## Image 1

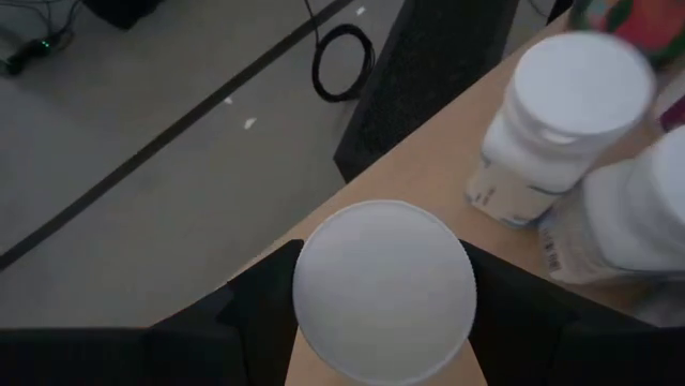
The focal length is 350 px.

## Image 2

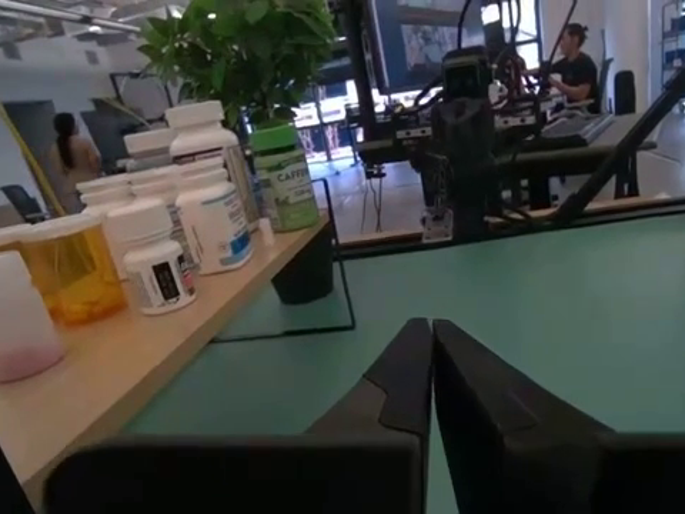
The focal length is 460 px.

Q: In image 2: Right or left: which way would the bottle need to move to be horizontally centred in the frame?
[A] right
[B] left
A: A
